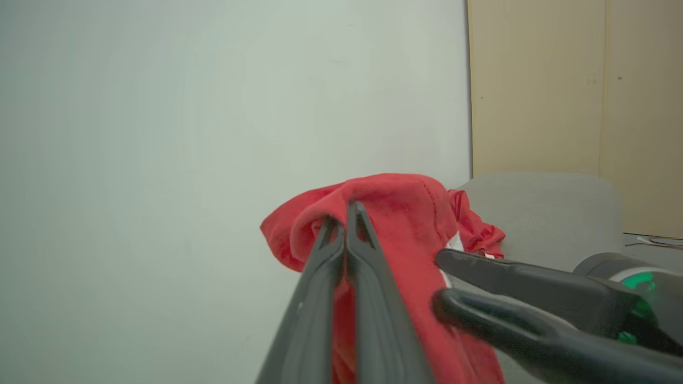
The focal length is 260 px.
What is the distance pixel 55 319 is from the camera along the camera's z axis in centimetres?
32.3

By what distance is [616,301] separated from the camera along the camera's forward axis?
110 millimetres

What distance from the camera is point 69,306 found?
32.5 cm

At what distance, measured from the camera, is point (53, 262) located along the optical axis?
1.016 feet

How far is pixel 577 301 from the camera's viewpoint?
0.387ft
